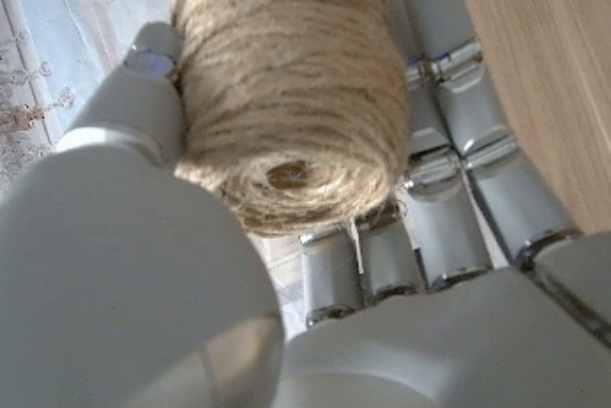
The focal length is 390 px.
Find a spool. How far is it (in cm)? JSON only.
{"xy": [285, 36], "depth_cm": 8.7}
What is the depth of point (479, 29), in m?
0.512
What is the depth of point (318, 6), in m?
0.089
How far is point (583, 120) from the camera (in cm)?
38.6
